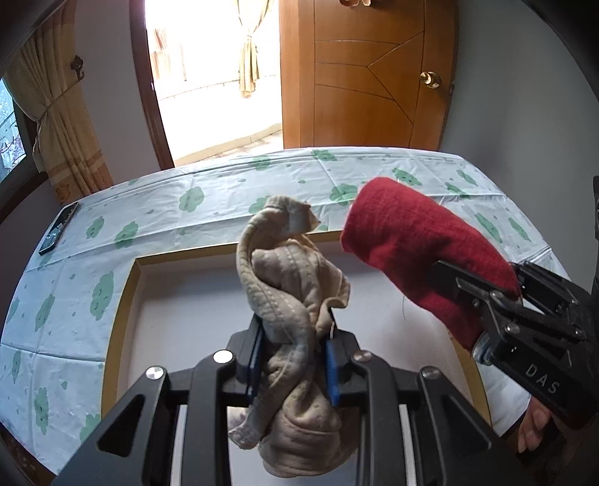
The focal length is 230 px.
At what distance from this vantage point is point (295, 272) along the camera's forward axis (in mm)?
105

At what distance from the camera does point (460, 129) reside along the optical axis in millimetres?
559

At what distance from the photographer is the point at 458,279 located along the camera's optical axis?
0.103 meters

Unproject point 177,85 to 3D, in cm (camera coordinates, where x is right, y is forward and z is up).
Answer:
(-120.3, 166.5, 177.3)

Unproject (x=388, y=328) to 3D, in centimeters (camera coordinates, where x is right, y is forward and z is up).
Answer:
(8.7, 18.8, -6.6)

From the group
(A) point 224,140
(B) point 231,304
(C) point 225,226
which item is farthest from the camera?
(A) point 224,140

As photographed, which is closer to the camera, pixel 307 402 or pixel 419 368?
pixel 307 402

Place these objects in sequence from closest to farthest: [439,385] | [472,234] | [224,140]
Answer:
1. [439,385]
2. [472,234]
3. [224,140]

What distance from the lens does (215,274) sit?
0.752ft

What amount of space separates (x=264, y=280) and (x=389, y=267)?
0.293ft

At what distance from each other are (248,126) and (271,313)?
9.538ft

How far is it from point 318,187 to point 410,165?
23.4 centimetres

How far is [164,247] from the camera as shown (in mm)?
263

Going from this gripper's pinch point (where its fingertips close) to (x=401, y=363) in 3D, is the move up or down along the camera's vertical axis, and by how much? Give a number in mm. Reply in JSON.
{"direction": "down", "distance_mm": 58}

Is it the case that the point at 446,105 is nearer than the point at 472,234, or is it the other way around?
the point at 472,234

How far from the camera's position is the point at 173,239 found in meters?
0.272

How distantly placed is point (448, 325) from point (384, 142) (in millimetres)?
911

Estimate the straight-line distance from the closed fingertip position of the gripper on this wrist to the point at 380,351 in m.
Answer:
0.099

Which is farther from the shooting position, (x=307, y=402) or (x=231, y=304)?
(x=231, y=304)

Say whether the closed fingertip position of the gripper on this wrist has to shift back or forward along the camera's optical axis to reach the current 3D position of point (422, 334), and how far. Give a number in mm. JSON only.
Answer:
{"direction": "forward", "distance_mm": 48}

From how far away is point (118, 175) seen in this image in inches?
29.99

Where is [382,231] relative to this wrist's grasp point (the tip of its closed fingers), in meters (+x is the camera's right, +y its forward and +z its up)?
(0.061, 0.016, 0.050)

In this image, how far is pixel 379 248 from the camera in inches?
5.99

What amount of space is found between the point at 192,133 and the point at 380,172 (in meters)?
2.461

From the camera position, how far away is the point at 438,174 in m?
0.395

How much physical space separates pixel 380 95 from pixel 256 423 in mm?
1000

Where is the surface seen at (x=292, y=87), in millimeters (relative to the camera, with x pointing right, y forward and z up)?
(-3, 1055, 964)
